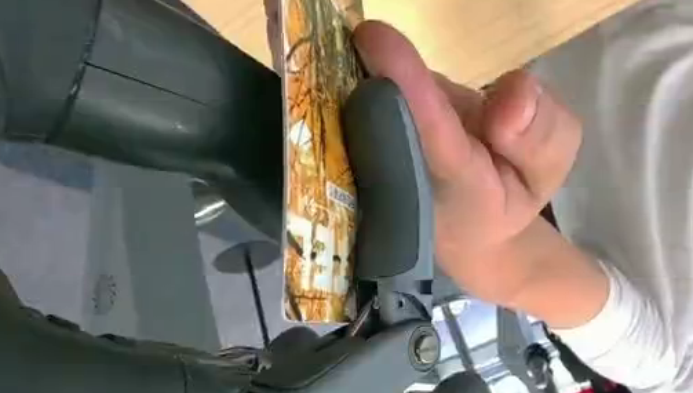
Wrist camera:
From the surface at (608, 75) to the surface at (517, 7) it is 29.1cm.
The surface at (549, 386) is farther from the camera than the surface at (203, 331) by 52.3cm.
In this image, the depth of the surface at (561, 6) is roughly 51.3cm.
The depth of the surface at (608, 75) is 73.0cm.
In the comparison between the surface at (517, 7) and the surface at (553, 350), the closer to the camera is the surface at (517, 7).
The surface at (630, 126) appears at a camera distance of 68.9cm.
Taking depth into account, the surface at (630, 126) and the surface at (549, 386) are 131.9cm apart.
